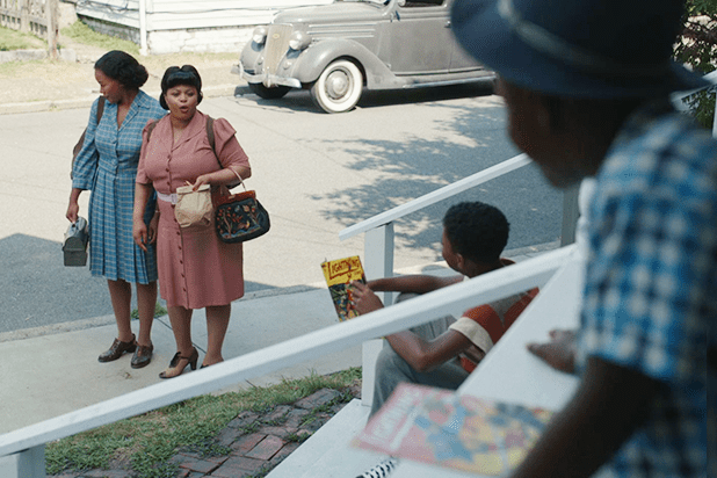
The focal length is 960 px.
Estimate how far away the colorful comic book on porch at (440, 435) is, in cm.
165.7
